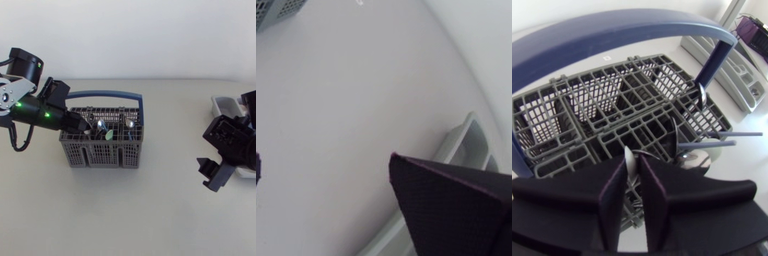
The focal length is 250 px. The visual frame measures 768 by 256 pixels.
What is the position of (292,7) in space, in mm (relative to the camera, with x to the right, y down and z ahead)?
(-104, -143, 255)

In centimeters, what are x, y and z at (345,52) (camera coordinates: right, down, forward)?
(-5.4, -10.9, 34.2)

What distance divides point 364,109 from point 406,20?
10.87 inches

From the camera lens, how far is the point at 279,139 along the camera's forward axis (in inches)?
9.45

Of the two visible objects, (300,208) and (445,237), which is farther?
(300,208)

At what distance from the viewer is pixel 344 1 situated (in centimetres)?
37.7

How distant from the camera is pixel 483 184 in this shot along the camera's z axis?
0.204 ft

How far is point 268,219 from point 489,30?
642 millimetres

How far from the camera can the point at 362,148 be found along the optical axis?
0.32 meters

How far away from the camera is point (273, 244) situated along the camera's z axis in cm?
20.6

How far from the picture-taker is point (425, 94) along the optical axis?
1.490 feet

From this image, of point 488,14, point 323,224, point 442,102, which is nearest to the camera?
point 323,224

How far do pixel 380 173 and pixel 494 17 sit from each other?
1.668ft

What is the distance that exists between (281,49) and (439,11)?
50.2 centimetres

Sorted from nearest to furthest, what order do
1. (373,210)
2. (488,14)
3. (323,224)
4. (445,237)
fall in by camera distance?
(445,237) → (323,224) → (373,210) → (488,14)

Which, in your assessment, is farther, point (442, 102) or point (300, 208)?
point (442, 102)

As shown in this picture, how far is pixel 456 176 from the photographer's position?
7.0 centimetres

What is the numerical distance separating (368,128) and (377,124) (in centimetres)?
2.0

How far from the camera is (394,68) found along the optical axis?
412 mm

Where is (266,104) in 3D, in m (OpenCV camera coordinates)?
(-0.122, -0.023, 0.239)

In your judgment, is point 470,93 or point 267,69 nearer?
point 267,69

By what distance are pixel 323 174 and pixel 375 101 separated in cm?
13.8

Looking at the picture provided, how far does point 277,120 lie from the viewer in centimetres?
24.3
